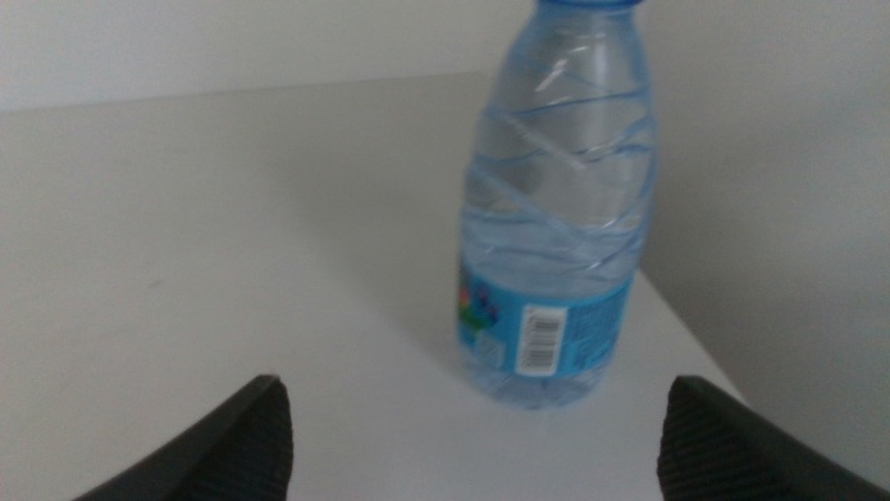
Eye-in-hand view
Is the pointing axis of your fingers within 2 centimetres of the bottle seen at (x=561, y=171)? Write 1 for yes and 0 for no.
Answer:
0
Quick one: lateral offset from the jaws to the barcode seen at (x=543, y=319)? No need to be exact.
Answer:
Something like 3 centimetres to the right.
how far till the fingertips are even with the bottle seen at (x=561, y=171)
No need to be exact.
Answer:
Approximately 9 centimetres.
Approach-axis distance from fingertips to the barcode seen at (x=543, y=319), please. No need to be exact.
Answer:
Roughly 9 centimetres.
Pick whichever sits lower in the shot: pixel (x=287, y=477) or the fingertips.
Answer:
Pixel (x=287, y=477) is lower in the shot.
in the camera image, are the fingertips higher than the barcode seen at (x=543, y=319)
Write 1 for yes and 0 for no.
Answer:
0.
